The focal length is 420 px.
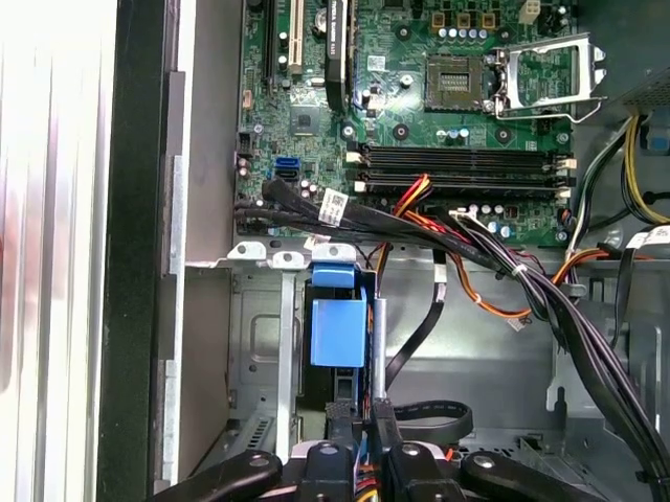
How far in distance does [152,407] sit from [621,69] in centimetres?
32.1

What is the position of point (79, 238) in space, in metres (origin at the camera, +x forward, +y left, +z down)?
(0.326, 0.201, -0.013)

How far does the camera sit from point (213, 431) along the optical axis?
0.879 feet

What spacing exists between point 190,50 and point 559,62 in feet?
0.882

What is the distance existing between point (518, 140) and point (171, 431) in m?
0.288

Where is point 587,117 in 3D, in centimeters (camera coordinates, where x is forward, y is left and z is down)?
(29.6, -18.4, -9.9)

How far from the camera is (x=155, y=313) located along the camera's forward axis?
0.149 m

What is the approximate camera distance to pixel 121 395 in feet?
0.483

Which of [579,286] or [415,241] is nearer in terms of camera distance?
[415,241]

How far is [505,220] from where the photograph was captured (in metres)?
0.299

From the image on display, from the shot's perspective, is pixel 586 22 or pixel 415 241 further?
pixel 586 22

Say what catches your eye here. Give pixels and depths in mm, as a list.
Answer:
- drive cage (262, 345): 317 mm

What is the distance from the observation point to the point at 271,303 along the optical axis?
1.041 ft

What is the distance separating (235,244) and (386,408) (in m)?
0.197

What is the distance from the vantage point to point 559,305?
22.8 centimetres

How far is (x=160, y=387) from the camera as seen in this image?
15.2 cm

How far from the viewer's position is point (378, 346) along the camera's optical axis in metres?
0.173

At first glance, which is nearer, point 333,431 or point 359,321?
point 333,431
